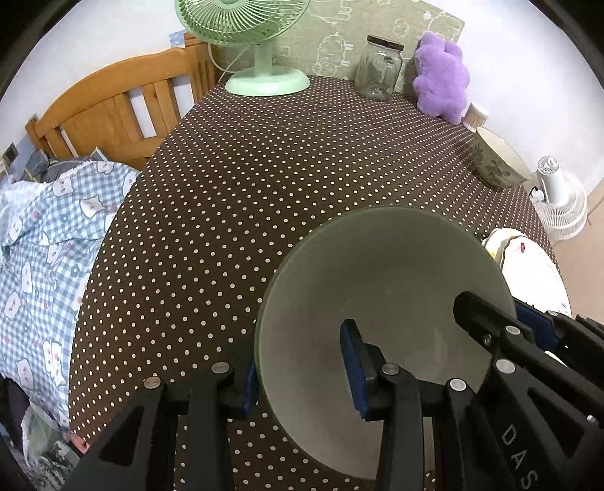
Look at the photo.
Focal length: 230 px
Find which of the spot at pixel (455, 303) and the spot at pixel (433, 386) lies farther from the camera.
The spot at pixel (455, 303)
Find which of the spot at pixel (363, 410) and the green bowl at pixel (381, 280) lies farther from the camera.
The green bowl at pixel (381, 280)
Find which of the spot at pixel (330, 98) and the spot at pixel (271, 346) lies farther from the camera.
The spot at pixel (330, 98)
